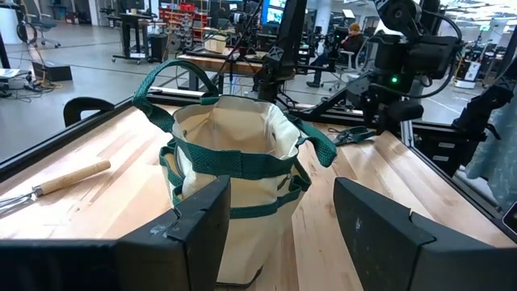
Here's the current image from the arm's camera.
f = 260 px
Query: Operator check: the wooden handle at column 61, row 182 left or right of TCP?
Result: left
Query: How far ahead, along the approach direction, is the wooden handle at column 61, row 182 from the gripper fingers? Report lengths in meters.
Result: about 0.230 m
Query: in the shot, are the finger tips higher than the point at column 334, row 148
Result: no
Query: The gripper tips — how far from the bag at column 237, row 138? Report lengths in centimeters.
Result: about 27.6 cm
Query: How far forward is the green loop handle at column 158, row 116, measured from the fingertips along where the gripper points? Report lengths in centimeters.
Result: about 12.3 cm
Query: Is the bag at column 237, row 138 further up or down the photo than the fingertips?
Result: up
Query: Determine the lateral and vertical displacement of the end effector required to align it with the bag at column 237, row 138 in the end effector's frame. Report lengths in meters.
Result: left 0.044 m, down 0.062 m
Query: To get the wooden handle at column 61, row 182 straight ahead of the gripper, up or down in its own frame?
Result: down
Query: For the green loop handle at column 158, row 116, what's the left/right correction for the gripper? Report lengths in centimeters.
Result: left 9.8 cm
